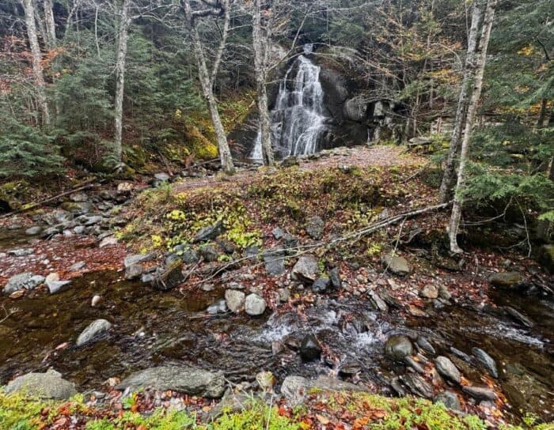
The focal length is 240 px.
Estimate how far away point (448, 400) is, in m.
2.889
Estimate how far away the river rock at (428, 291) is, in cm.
482.8
